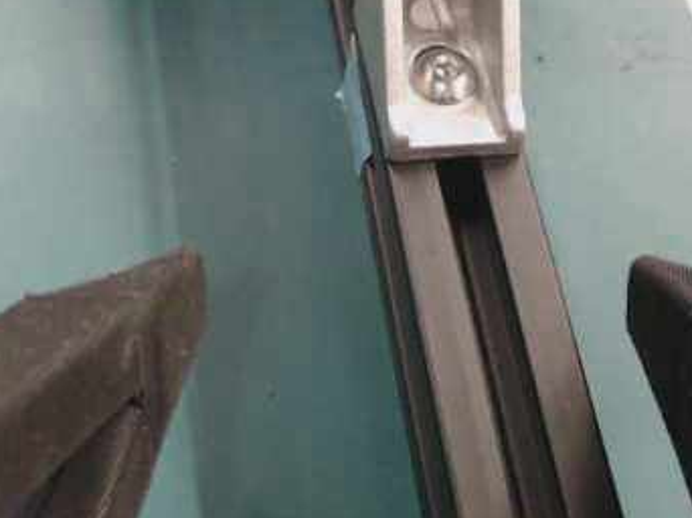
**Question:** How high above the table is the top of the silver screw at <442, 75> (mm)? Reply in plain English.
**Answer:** It reaches 40 millimetres.

